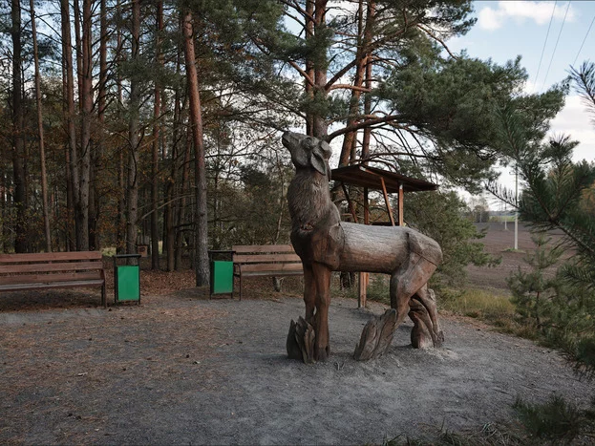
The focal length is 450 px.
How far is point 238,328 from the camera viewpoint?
23.0 feet

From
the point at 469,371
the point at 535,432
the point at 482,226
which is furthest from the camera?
the point at 482,226

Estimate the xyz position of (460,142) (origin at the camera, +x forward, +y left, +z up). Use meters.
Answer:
(8.62, -3.09, 1.52)

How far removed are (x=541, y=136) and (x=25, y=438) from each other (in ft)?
12.7

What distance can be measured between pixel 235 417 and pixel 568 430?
2.40 meters

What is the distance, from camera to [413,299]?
18.7 ft

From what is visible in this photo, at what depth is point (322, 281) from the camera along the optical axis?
502 cm

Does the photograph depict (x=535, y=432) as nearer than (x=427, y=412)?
Yes

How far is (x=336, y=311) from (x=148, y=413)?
5262 mm

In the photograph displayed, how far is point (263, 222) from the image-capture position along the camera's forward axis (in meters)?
13.2

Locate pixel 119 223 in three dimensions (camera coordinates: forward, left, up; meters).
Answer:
(16.59, 6.50, 0.00)

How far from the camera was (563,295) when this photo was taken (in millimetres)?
7890

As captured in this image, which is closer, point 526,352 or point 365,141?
point 526,352

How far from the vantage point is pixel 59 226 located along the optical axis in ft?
57.7

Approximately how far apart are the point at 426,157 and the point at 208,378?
25.2 feet

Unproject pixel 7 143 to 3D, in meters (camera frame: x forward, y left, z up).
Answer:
(15.59, 10.01, 2.73)

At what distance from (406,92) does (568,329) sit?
473 centimetres

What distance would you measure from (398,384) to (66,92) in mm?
16448

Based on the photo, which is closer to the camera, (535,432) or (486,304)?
(535,432)

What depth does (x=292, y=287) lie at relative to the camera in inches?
468

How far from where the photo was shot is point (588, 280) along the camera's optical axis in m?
1.96

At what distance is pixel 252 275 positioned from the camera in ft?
31.0

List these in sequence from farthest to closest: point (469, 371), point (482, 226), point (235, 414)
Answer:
point (482, 226) → point (469, 371) → point (235, 414)
